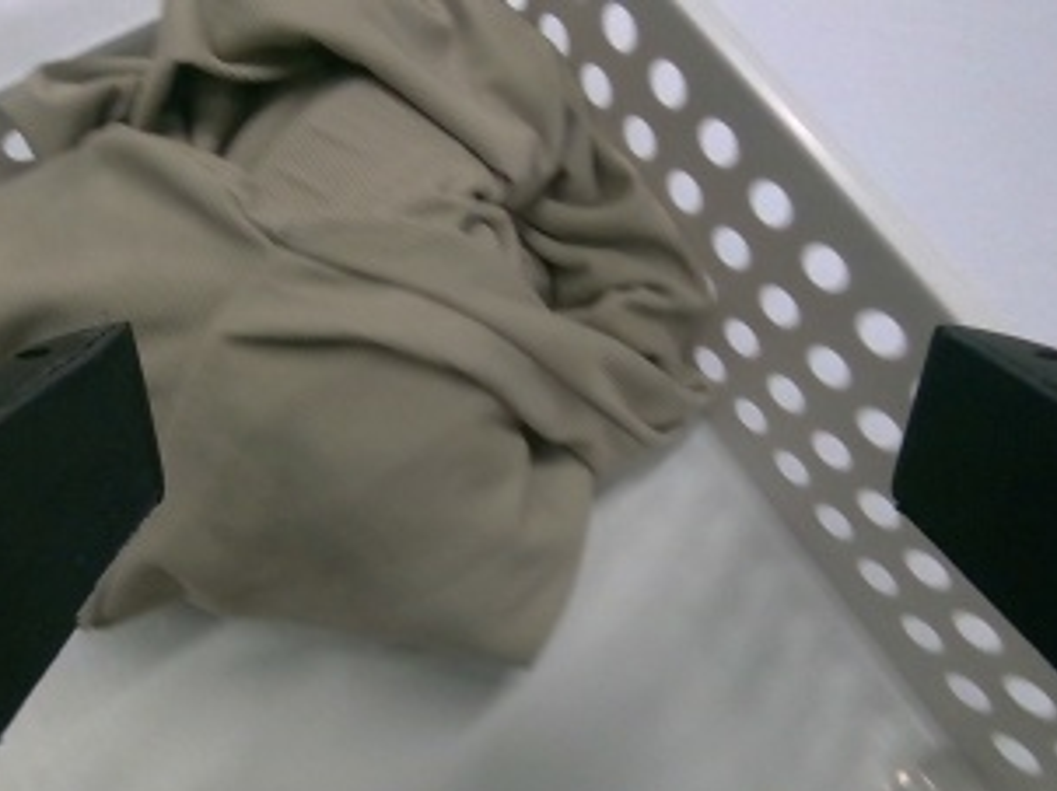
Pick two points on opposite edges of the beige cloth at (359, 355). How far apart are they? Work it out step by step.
True span: about 13.4 cm
Opposite edges: (28, 138), (586, 505)
Span in the image = sqrt((586 - 28)^2 + (505 - 138)^2) = 668 px
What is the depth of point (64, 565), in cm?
7.2
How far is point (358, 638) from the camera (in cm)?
17.5
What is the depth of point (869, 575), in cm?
17.1
